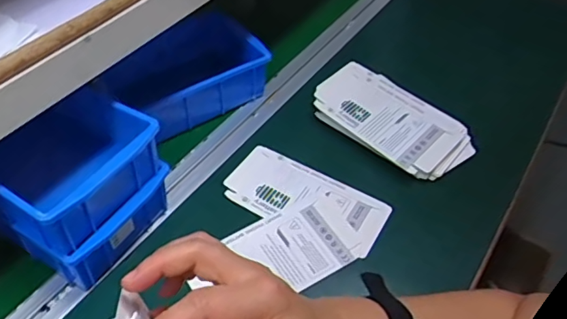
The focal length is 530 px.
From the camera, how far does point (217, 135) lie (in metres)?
0.65

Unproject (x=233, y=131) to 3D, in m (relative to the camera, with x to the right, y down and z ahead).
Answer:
(-0.063, -0.035, 0.657)

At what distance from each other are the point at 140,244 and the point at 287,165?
0.18m

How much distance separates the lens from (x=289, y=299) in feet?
1.05

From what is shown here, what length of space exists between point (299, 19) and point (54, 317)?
2.503 ft

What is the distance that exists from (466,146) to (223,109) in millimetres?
294

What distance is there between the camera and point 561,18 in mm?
919

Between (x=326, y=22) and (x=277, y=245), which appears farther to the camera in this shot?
(x=326, y=22)

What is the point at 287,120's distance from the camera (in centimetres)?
65.5

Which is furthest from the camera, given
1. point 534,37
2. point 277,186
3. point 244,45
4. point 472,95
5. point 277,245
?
point 472,95

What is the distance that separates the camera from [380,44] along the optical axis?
37.90 inches

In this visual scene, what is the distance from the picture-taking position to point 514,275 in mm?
1046

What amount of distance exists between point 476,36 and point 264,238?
631mm

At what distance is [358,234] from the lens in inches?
21.17

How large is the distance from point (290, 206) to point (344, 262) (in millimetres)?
84

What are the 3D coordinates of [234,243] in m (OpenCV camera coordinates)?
(-0.049, 0.084, 0.525)

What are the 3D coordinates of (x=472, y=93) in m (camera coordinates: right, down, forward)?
(0.373, -0.131, 1.038)

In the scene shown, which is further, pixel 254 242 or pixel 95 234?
pixel 254 242

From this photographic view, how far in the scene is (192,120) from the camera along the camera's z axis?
2.073ft

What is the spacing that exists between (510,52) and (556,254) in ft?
1.28

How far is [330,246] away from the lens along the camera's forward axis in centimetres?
53.0

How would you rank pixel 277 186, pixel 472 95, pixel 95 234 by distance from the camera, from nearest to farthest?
pixel 95 234, pixel 277 186, pixel 472 95

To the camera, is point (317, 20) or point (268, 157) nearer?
point (268, 157)
